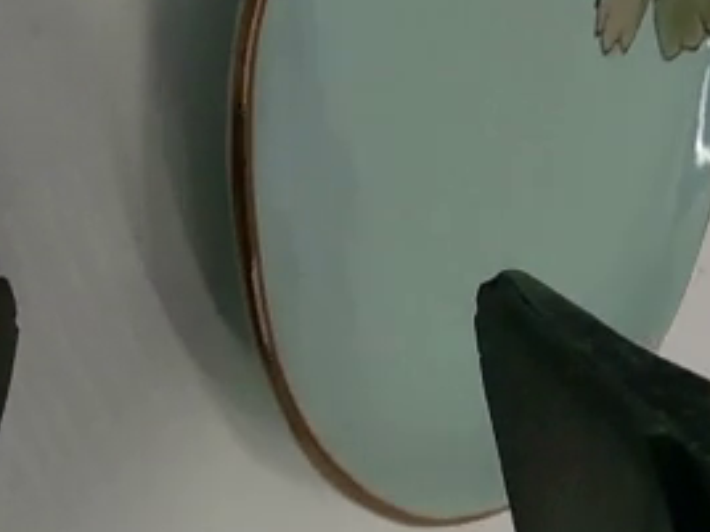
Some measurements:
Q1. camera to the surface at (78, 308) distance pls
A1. 15.9 centimetres.

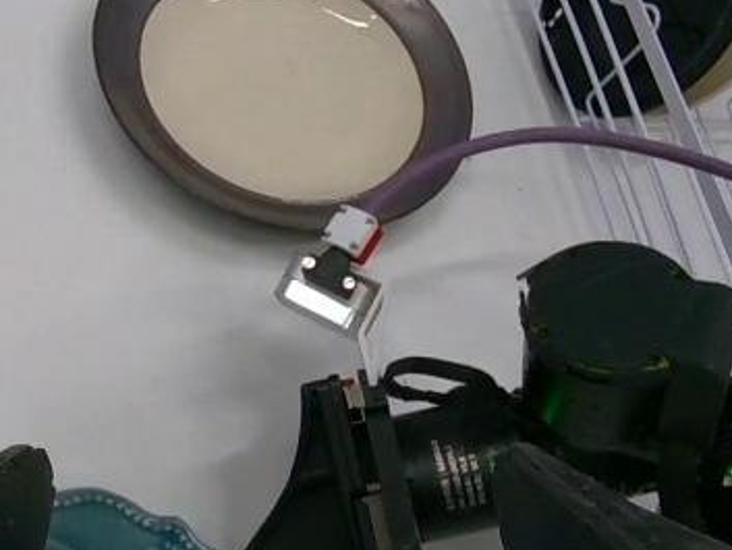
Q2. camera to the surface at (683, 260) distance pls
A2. 55.0 centimetres.

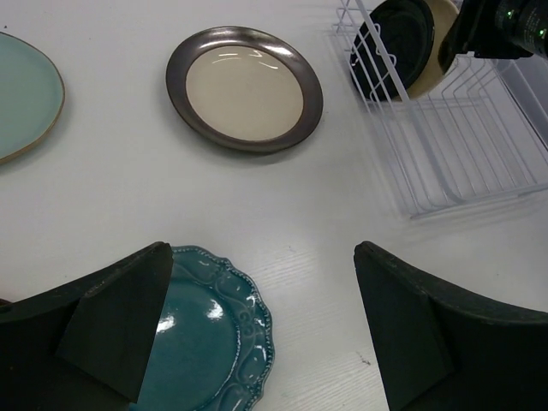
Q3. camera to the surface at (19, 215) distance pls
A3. 35.5 centimetres.

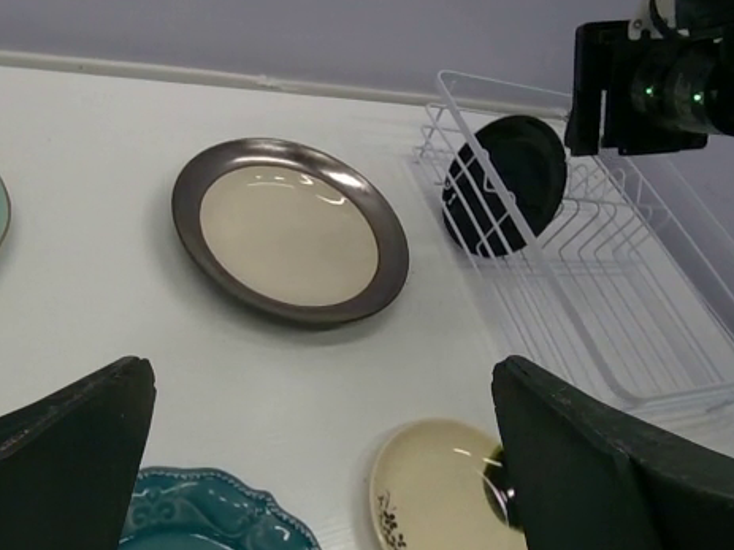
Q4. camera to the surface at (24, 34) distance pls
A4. 60.7 centimetres.

